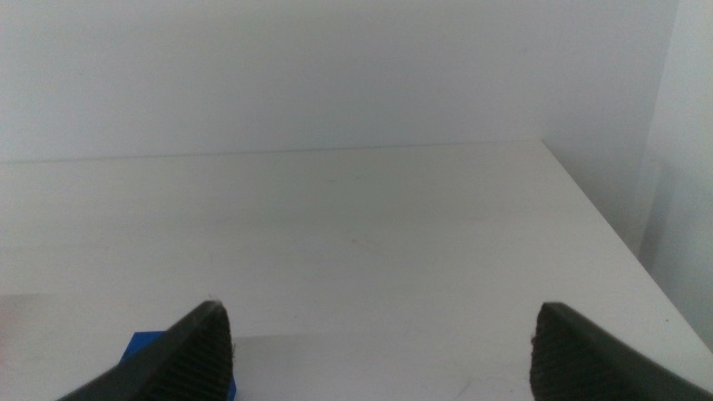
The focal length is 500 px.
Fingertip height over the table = 7.0 in
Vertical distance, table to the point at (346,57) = 4.7 in
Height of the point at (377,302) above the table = 0.0 in
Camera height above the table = 10.4 in
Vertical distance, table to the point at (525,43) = 5.1 in
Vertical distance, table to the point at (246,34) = 5.9 in
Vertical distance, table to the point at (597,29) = 5.6 in
